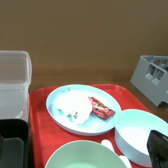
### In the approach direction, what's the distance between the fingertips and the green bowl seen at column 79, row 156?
Roughly 10.3 cm ahead of the tips.

